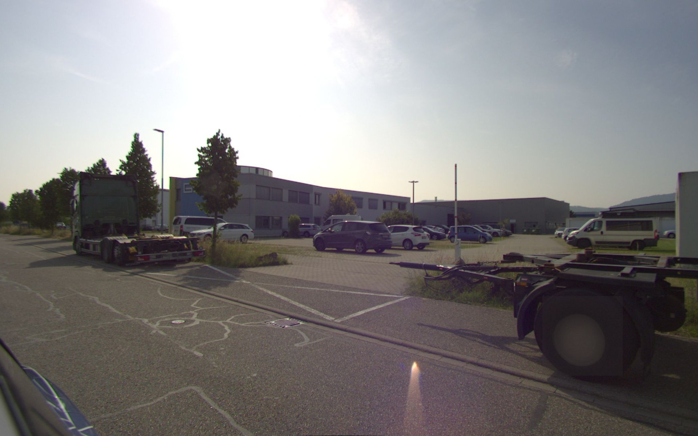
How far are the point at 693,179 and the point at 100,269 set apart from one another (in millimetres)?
19564

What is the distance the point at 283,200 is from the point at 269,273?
112 feet

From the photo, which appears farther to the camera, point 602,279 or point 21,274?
point 21,274

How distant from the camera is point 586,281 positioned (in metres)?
3.84

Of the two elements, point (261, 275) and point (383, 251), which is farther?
point (383, 251)

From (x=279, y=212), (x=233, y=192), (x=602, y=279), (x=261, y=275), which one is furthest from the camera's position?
(x=279, y=212)

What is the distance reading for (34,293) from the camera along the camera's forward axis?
26.1 feet

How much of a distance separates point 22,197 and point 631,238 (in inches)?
2541

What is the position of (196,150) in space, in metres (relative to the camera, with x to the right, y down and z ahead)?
(-5.91, -2.58, 14.55)

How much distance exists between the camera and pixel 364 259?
50.2 feet

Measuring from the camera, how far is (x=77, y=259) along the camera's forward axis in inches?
648

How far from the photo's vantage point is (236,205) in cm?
1491

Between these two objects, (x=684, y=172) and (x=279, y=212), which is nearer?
(x=684, y=172)

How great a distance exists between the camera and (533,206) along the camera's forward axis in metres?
78.3

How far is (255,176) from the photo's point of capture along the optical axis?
40.3 meters

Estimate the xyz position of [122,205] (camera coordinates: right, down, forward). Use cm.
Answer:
(-1100, -56, 1806)

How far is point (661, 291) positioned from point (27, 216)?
61.8 meters

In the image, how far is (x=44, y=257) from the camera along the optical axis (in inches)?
675

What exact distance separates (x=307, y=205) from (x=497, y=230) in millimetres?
28242

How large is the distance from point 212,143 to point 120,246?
16.8 ft

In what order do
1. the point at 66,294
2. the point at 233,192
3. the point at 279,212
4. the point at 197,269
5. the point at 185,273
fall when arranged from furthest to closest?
1. the point at 279,212
2. the point at 233,192
3. the point at 197,269
4. the point at 185,273
5. the point at 66,294

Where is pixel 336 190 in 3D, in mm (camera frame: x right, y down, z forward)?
(-1139, -3854, 55334)

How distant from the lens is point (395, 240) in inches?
882
